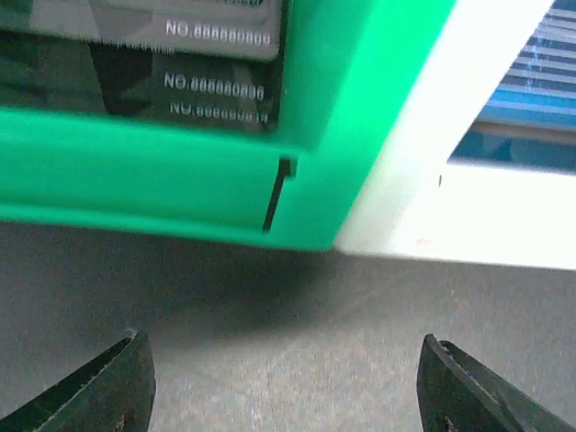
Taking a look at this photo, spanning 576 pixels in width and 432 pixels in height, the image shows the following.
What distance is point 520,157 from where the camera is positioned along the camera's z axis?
5.35 inches

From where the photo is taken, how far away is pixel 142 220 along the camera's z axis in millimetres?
92

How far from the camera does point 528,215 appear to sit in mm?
94

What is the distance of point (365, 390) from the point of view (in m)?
0.137

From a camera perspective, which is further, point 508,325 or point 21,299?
point 508,325

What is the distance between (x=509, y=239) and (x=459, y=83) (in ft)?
0.165

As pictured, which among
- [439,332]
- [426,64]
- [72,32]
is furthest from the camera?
[439,332]

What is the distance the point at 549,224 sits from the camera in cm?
9.7

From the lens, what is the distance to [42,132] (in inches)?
2.92

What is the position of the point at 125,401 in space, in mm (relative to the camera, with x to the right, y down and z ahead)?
(-30, 35, 80)

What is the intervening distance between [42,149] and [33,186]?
1.1cm

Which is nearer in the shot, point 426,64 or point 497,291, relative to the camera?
point 426,64

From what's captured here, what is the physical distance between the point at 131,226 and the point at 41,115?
2.9 cm

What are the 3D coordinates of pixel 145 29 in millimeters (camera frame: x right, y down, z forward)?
(-40, -52, 118)

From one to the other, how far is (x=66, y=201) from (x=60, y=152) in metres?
0.014

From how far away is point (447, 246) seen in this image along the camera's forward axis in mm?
100

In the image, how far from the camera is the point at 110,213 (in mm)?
91

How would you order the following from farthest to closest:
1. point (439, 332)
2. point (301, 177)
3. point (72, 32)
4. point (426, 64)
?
point (439, 332), point (72, 32), point (301, 177), point (426, 64)

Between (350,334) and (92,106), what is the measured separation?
0.333 feet

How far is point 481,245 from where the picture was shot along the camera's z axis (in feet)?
0.330

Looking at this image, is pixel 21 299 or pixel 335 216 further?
pixel 21 299

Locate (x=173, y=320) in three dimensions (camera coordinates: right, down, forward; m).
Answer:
(-0.034, 0.031, 0.127)

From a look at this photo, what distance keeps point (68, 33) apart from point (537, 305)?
16.5cm
